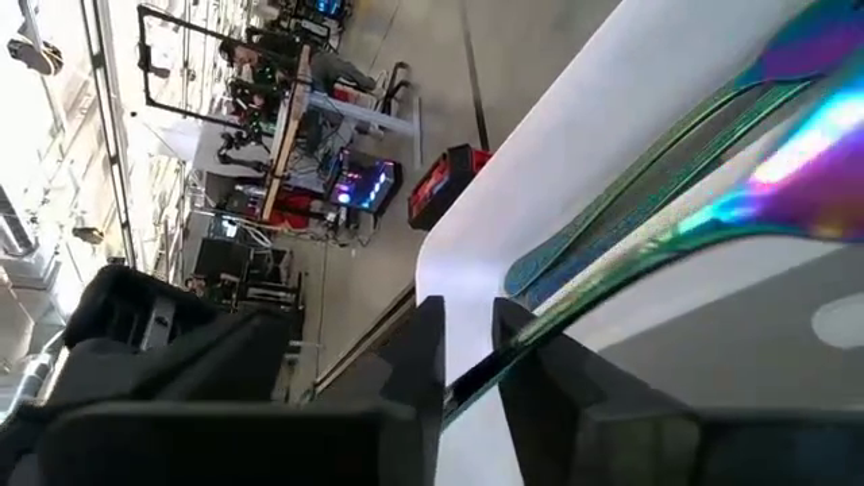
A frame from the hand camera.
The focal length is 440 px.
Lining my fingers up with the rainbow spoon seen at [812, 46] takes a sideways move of 9.3 centimeters right.
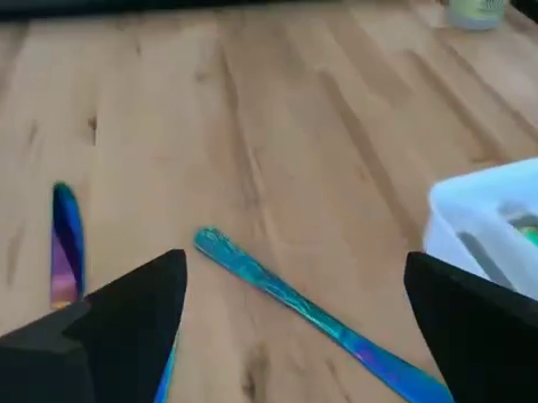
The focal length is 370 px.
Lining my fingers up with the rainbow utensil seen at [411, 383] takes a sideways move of 7.1 centimeters right.
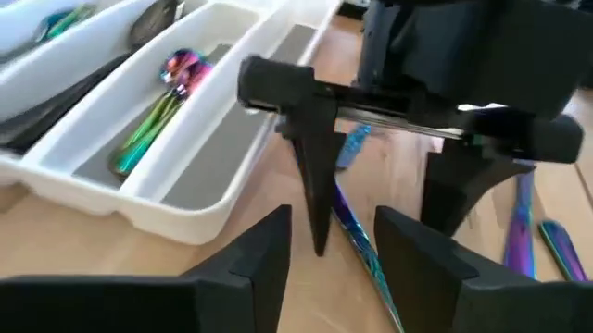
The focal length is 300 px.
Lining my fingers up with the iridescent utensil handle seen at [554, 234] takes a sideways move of 18.2 centimeters right.
